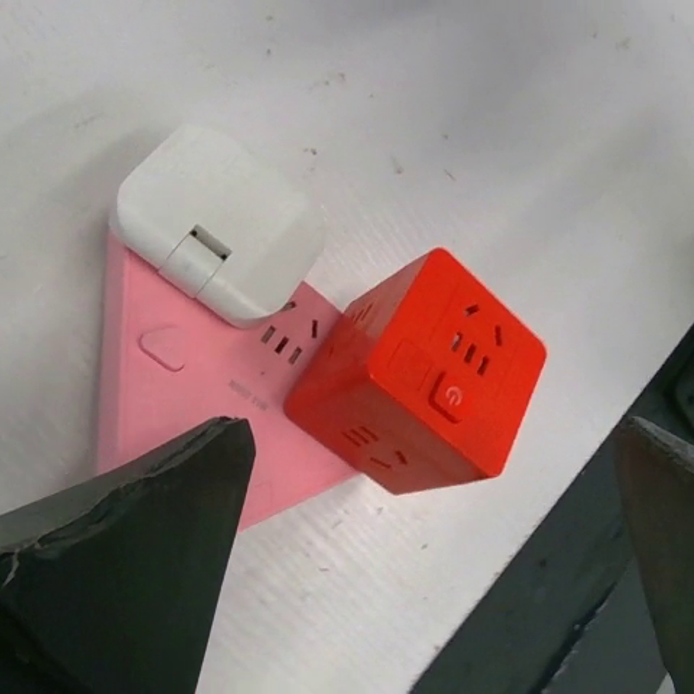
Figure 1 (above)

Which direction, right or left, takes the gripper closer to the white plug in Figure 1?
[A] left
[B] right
[A] left
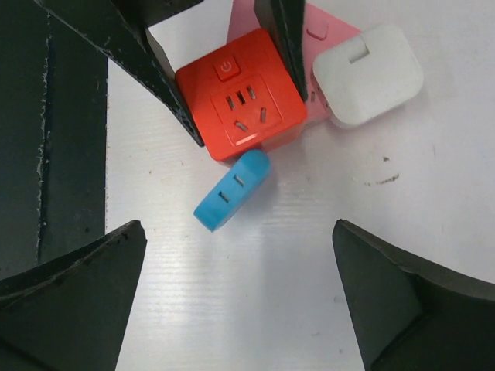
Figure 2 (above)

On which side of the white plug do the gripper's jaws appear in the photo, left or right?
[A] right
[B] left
[B] left
